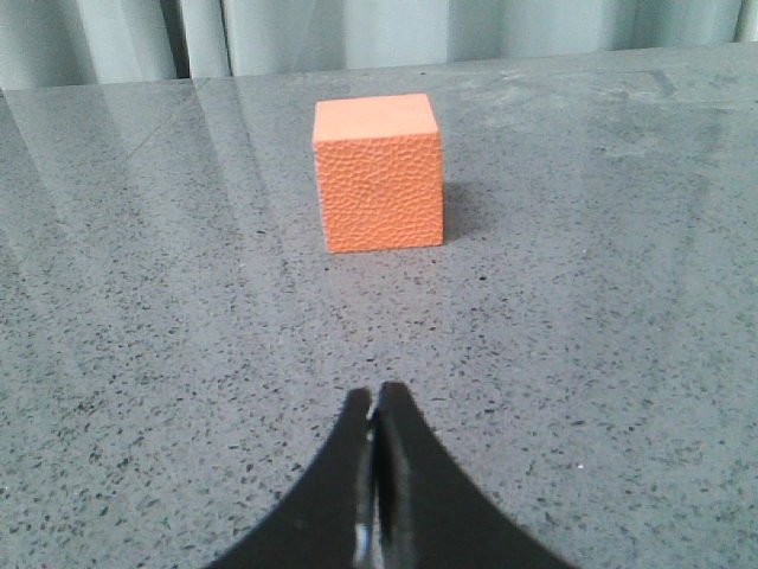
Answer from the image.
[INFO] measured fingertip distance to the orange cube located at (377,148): 6.8 inches
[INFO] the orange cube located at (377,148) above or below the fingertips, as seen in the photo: above
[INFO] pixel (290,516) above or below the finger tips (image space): below
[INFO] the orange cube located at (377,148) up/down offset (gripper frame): 1.2 inches up
